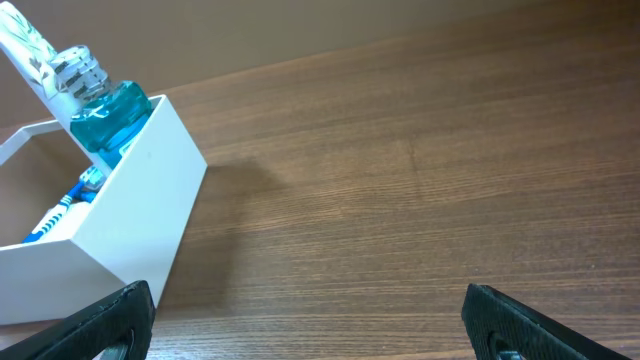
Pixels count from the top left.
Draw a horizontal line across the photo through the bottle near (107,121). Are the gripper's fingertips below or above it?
The gripper's fingertips appear below the bottle near (107,121) in the photo.
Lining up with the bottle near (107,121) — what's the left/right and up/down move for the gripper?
Needs 18.2 cm to the left and 0.1 cm up to point at the bottle near (107,121).
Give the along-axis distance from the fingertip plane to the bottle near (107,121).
Approximately 20.0 cm.
